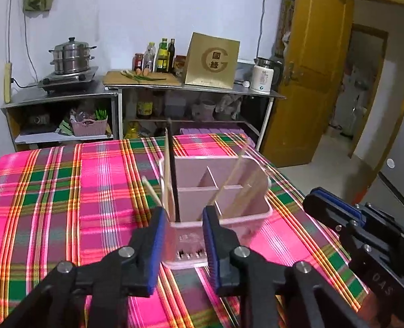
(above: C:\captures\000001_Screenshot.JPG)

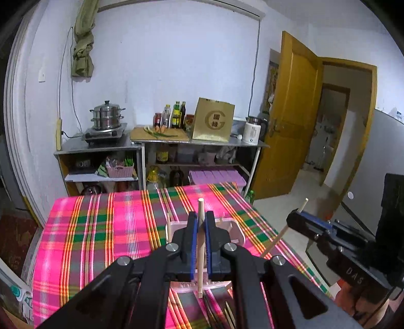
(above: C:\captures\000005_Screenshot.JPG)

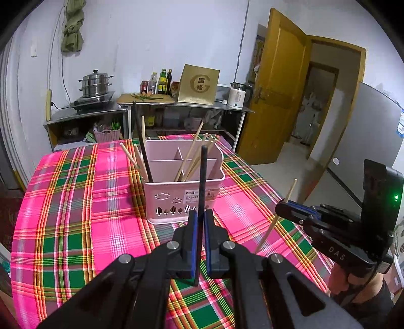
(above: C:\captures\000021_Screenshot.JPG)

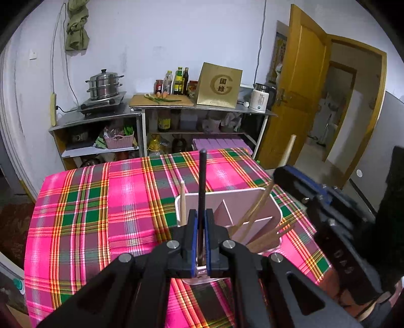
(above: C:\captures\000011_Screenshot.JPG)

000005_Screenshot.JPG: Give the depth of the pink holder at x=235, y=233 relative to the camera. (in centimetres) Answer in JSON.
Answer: {"answer_cm": 29.7}
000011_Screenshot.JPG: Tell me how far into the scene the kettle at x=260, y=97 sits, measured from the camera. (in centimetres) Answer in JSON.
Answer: {"answer_cm": 105.5}
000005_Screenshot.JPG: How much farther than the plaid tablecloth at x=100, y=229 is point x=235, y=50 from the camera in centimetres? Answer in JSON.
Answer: {"answer_cm": 94.5}
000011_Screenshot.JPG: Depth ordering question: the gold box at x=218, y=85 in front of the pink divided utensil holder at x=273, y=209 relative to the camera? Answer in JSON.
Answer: {"answer": false}
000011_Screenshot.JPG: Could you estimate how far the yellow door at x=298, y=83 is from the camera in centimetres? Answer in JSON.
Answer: {"answer_cm": 110.3}
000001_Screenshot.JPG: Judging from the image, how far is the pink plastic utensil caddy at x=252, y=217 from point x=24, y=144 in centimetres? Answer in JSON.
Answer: {"answer_cm": 142.6}
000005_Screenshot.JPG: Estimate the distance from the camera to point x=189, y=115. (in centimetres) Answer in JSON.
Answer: {"answer_cm": 146.7}
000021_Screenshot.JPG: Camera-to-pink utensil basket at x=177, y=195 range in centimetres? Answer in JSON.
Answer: {"answer_cm": 26.7}
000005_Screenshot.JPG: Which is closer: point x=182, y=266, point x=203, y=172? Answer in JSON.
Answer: {"answer": "point x=182, y=266"}
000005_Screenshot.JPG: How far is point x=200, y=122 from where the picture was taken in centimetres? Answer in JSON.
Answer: {"answer_cm": 114.2}
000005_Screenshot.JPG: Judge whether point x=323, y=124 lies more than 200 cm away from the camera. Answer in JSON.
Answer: {"answer": true}
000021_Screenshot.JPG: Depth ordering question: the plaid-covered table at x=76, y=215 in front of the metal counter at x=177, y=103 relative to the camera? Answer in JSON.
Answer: {"answer": true}
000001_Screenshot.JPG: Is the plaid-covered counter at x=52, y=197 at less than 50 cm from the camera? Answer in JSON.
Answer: {"answer": true}
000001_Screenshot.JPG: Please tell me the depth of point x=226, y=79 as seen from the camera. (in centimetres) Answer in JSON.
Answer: {"answer_cm": 116.0}
